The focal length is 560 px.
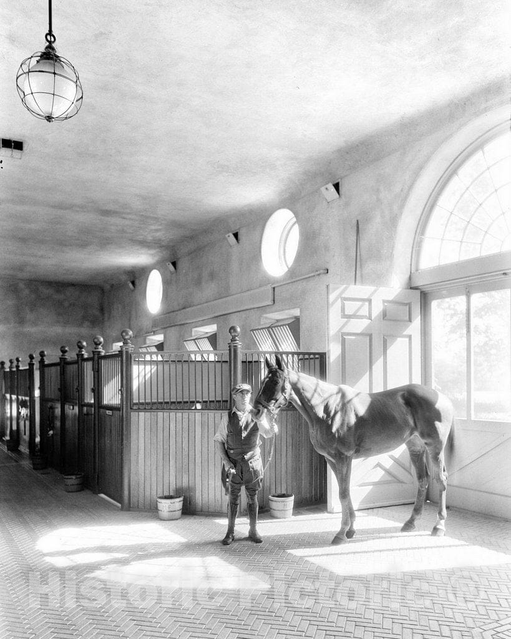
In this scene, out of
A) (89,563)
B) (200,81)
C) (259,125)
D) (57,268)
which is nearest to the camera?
(89,563)

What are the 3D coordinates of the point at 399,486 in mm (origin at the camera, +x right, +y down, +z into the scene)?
(1648, 1916, 6480)

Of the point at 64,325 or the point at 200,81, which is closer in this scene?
the point at 200,81

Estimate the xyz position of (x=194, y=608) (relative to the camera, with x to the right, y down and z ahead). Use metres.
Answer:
(-0.39, 1.85, 3.62)

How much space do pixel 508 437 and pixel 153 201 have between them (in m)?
6.45

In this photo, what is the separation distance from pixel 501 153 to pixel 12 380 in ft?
34.6

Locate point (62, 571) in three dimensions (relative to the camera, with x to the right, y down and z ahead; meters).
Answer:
(-1.48, 1.94, 4.33)

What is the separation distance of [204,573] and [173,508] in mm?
1725

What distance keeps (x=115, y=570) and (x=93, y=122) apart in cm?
466

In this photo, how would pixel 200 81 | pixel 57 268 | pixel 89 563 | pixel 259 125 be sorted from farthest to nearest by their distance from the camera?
pixel 57 268 → pixel 259 125 → pixel 200 81 → pixel 89 563

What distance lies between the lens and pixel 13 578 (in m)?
4.19

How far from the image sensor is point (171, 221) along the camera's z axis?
35.0 feet

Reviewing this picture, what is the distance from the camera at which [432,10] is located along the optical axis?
4391mm

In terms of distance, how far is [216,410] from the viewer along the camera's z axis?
6238 mm

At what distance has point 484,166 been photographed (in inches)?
240

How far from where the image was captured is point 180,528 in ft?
18.3

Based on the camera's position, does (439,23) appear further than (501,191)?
No

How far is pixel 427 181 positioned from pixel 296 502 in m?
3.97

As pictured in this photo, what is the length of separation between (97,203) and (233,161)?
3011 millimetres

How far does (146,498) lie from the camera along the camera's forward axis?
20.6 ft

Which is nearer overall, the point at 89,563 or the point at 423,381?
the point at 89,563

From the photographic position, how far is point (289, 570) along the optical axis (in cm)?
432

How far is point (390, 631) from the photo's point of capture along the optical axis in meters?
3.30
